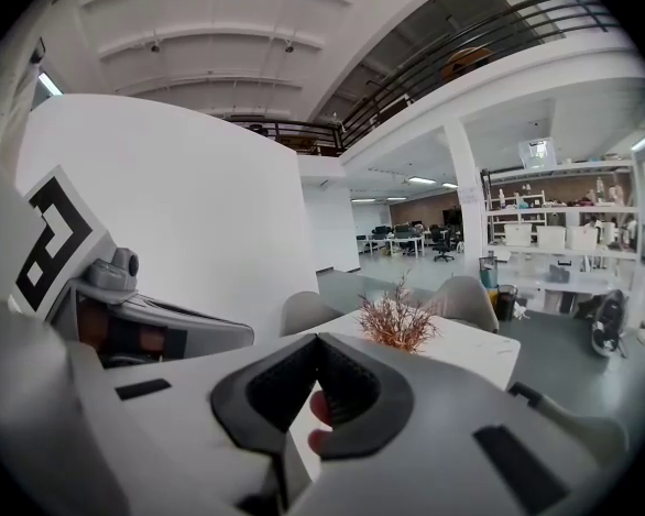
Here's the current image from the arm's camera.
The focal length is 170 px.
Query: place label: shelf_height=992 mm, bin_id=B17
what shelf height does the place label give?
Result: The label gives a shelf height of 992 mm.
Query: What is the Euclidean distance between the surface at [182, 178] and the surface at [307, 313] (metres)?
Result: Around 1.20 m
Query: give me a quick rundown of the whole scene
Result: It's a bright, open indoor workspace seen past a gripper's black jaws, with a white table and grey chairs just ahead. Shelves full of assorted items stand on the right, and desks are visible further back. A railed upper level runs overhead, and a big white wall fills the left side.
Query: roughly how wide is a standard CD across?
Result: A standard CD is 120 mm in diameter.
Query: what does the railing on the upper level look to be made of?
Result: dark painted metal, by the look of it
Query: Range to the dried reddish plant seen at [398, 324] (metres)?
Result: Around 0.35 m
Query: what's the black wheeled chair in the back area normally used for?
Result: sitting at a desk
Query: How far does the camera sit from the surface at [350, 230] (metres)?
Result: Around 4.91 m
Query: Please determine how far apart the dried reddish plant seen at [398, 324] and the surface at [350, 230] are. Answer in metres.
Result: Around 4.72 m
